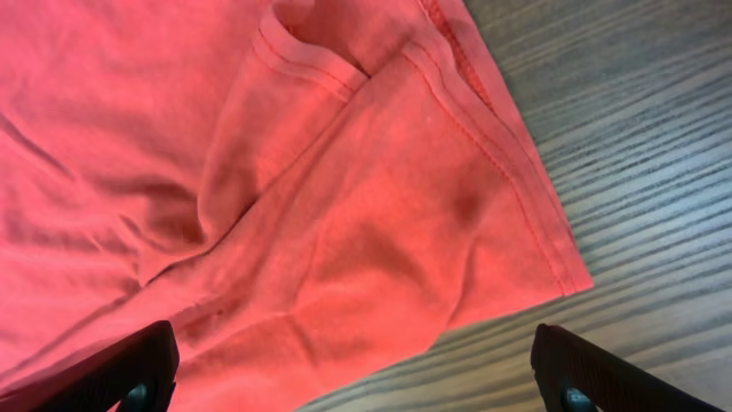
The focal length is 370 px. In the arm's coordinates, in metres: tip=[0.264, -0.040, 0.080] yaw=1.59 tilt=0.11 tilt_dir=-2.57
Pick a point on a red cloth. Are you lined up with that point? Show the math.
Red cloth: at (276, 184)
Going straight down, the gripper lands at: (374, 215)
Error right in the picture ~ -0.049 m
Error up in the picture ~ 0.014 m
Picture right, in the arm's axes = (cos(yaw), sin(yaw)) = (cos(1.59), sin(1.59)) = (-0.019, 1.000)
Picture up, in the arm's axes = (-sin(yaw), cos(yaw)) = (-1.000, -0.019)
Move = error right * picture right + error up * picture up = -0.049 * (-0.019, 1.000) + 0.014 * (-1.000, -0.019) = (-0.013, -0.049) m
New position = tip + move = (0.264, -0.040) + (-0.013, -0.049) = (0.251, -0.089) m
Distance to move = sqrt((-0.013)**2 + (-0.049)**2) = 0.051 m
Lined up (within 0.02 m)? 0.051 >= 0.02, so no
